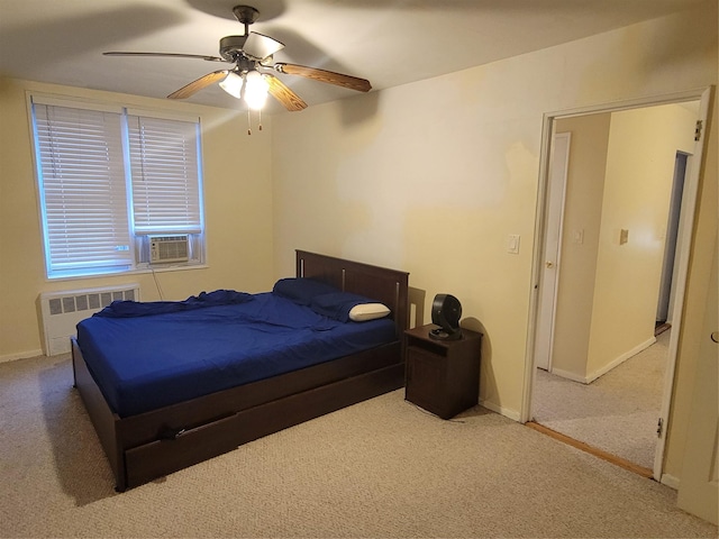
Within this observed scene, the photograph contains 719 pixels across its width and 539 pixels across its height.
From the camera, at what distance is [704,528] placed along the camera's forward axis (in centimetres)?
200

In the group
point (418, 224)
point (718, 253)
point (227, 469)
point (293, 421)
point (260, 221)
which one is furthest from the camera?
point (260, 221)

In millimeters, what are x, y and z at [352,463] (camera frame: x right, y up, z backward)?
(-42, -1126, -2453)

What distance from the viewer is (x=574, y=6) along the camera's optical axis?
2031 millimetres

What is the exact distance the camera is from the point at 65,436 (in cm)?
266

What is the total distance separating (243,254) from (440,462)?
11.5ft

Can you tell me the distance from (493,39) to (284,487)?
277 cm

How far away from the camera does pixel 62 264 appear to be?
401 cm

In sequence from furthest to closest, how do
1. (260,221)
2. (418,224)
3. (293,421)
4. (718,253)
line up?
(260,221) > (418,224) > (293,421) > (718,253)

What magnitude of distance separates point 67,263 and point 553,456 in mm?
4393

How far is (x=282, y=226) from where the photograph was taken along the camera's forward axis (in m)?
5.12

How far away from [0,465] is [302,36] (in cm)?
299

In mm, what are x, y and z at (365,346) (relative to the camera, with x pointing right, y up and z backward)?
(47, -590, -3236)

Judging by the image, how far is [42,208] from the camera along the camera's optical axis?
3.83 meters

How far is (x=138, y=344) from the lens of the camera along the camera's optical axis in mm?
2736

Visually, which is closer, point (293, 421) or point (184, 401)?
point (184, 401)

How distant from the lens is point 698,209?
209cm

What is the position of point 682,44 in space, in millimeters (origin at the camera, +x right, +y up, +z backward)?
(1615, 1126, -2111)

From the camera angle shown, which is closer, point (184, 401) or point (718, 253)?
point (718, 253)

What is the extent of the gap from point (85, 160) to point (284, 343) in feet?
9.23

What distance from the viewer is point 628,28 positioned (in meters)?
2.27

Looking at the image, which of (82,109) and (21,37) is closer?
(21,37)

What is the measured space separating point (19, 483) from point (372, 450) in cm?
190
